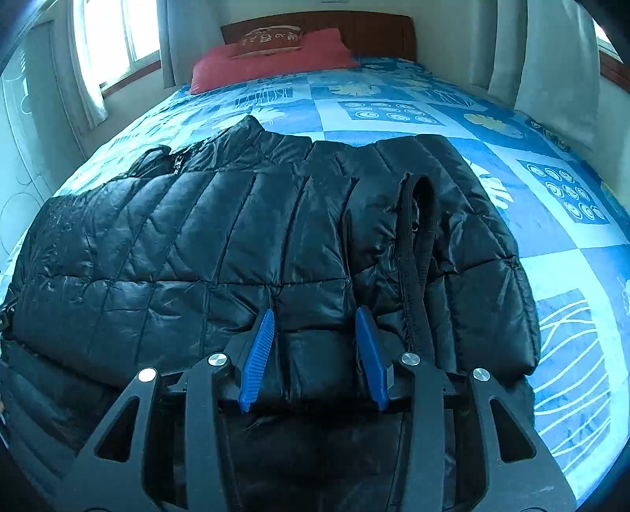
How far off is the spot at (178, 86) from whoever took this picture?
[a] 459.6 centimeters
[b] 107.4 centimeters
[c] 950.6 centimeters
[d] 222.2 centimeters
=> b
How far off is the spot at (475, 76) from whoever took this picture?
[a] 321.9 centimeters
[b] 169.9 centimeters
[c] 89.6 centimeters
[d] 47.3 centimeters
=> d
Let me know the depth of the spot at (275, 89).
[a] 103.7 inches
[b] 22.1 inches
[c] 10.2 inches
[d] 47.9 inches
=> b
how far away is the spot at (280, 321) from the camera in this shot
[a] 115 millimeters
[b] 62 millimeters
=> a
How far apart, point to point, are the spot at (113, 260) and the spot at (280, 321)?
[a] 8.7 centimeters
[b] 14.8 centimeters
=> b
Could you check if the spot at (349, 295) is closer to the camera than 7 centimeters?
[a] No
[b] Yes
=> a
